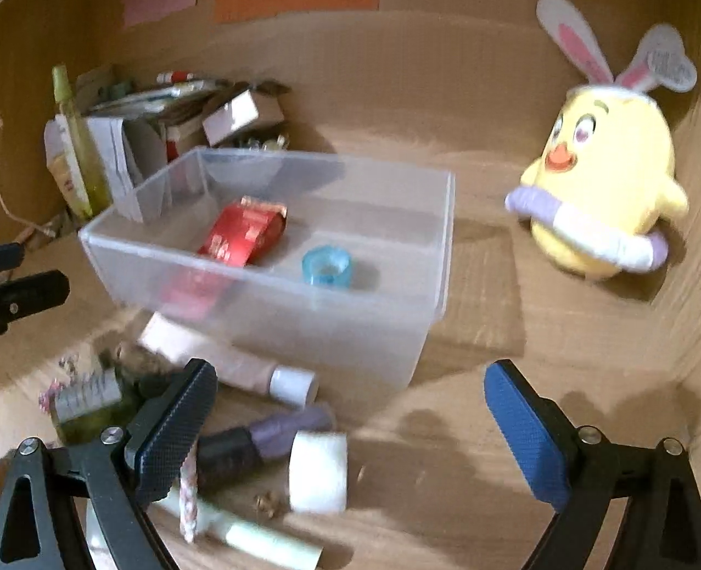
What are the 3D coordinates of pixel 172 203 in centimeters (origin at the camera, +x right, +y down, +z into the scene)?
(-17.1, -7.7, 28.5)

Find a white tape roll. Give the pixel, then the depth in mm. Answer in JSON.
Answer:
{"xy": [316, 471], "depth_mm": 129}

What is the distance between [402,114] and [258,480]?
371mm

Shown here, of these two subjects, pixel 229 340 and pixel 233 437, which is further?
pixel 229 340

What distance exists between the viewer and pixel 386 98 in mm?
340

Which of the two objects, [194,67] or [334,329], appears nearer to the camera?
[334,329]

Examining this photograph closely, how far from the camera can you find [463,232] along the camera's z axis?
12.72 inches

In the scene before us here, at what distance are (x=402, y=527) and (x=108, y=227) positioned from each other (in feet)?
0.936

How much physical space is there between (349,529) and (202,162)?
341 mm

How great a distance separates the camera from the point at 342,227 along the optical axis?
1.047 ft

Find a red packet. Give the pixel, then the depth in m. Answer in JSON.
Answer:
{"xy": [245, 234], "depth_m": 0.281}

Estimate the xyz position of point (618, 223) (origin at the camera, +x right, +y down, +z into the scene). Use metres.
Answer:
(0.203, -0.044, 0.193)

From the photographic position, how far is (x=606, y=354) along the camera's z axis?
205 millimetres

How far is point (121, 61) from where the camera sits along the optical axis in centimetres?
35.7

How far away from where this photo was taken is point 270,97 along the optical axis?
0.354 meters

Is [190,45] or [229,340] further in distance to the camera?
[190,45]

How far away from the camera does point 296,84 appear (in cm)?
35.2

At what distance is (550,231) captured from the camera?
0.235 meters

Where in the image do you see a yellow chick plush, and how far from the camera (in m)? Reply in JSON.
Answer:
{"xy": [601, 180], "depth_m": 0.195}

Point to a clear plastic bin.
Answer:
(409,339)

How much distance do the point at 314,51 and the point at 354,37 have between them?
51mm

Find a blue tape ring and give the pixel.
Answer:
(326,263)

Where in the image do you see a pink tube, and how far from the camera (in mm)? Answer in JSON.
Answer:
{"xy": [233, 364], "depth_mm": 197}
